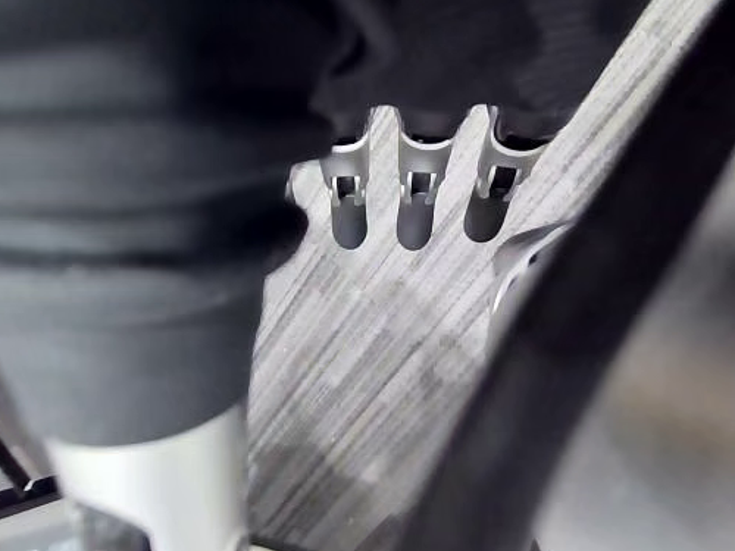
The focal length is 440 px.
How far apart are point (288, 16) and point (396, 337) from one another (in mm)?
631

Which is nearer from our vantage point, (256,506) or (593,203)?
(593,203)

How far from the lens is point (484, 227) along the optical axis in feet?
0.626

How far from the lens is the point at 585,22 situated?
0.077 meters

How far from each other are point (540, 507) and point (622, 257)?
2.7cm

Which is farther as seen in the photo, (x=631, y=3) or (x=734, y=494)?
(x=734, y=494)

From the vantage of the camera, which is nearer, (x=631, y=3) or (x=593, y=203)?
(x=593, y=203)

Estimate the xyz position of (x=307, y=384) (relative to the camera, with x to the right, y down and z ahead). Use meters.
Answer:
(-0.101, 0.185, 0.734)

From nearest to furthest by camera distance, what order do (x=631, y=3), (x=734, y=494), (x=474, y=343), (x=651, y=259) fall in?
1. (x=651, y=259)
2. (x=631, y=3)
3. (x=734, y=494)
4. (x=474, y=343)

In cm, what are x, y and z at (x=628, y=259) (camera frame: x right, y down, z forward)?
(2.7, -0.2, 4.7)

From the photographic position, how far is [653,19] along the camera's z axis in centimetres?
54.8

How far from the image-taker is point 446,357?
0.633m

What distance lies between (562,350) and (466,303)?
0.592 m

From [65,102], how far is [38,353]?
0.031 metres

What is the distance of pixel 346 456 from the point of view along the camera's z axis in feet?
2.284

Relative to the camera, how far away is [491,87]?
0.286 ft

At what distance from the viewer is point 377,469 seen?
67.2 cm

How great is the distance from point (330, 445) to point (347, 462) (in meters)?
0.039

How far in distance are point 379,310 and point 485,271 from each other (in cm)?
16.7

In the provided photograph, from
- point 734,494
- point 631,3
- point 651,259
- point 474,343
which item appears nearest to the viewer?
point 651,259

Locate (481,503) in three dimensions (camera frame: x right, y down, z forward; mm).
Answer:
(12, 23, 44)

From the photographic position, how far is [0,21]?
0.130 feet

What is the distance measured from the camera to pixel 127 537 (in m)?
0.062
